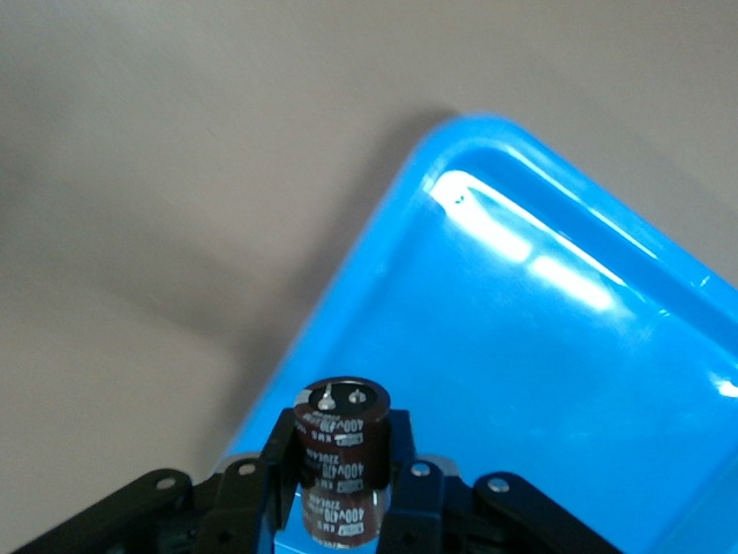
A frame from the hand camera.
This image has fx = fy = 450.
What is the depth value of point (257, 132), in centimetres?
Somewhere near 22 cm.

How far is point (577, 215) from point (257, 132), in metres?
About 0.16 m, straight-line.

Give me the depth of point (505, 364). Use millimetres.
About 263 mm.

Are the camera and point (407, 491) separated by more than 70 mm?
Yes

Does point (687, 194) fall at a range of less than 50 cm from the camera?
Yes

